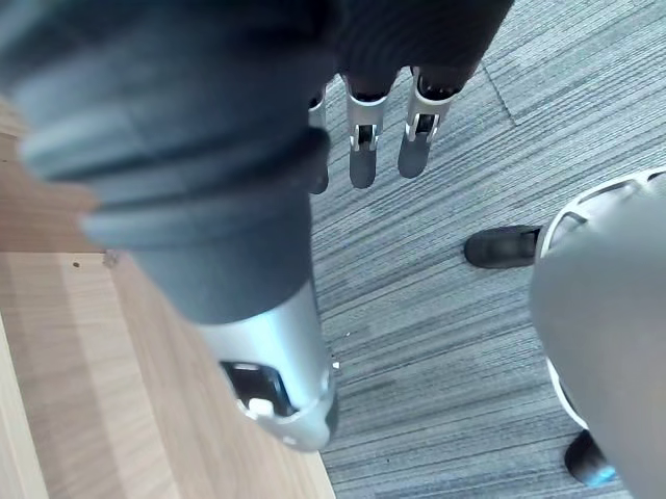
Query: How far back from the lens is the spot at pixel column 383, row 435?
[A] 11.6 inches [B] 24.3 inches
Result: B
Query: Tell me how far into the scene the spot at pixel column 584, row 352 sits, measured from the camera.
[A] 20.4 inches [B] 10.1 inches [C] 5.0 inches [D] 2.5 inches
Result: C
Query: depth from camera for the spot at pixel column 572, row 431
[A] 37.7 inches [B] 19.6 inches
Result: B
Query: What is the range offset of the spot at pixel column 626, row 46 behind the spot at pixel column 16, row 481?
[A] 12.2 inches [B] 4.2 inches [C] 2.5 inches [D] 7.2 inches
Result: D
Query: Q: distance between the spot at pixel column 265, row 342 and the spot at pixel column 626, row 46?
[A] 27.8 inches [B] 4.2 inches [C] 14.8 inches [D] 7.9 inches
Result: A
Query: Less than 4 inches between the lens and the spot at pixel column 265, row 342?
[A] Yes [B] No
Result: A
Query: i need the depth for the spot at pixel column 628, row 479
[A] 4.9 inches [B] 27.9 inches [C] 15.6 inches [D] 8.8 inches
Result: A
